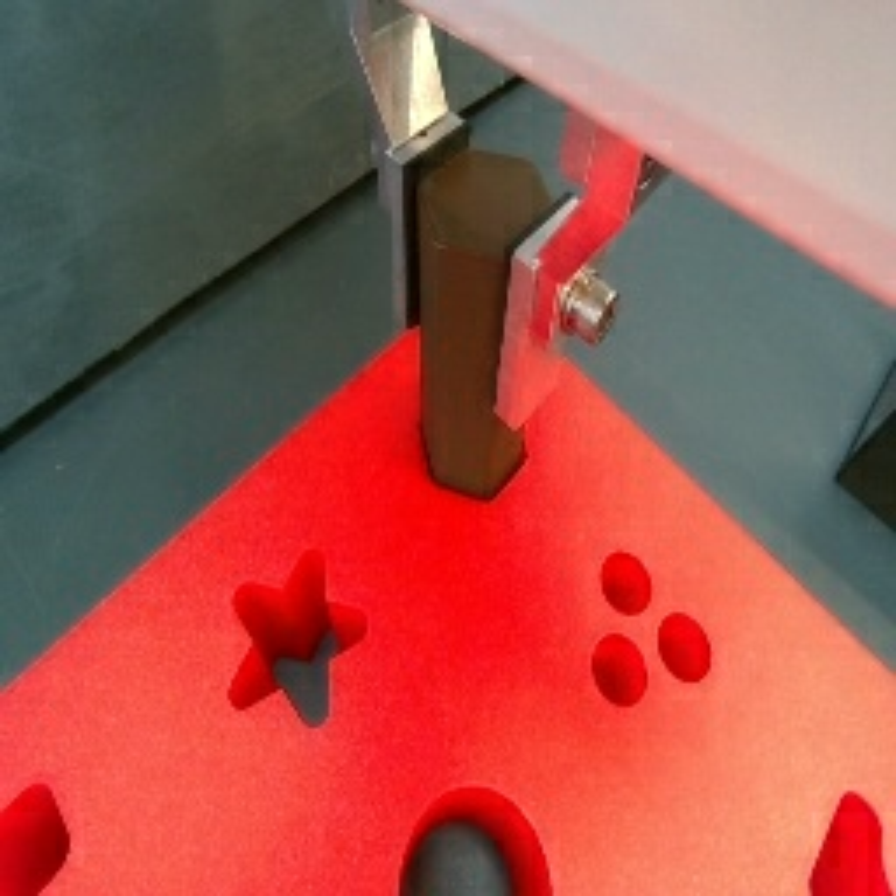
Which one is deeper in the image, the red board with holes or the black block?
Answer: the black block
